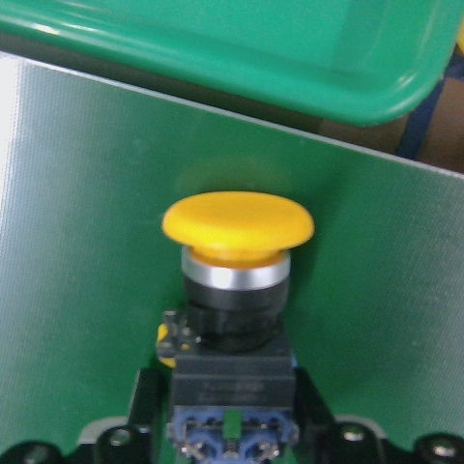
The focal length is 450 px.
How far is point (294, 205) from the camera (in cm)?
12.9
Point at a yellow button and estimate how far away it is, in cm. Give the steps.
Pixel: (234, 229)
Edges: (163, 229), (313, 229)
Span in the image = 313 - 163 = 150 px
True span ≈ 4.2 cm
Depth = focal length * true span / span in the image = 450 * 4.2 / 150 = 12.6 cm
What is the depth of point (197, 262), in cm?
12.2
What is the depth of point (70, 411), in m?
0.155
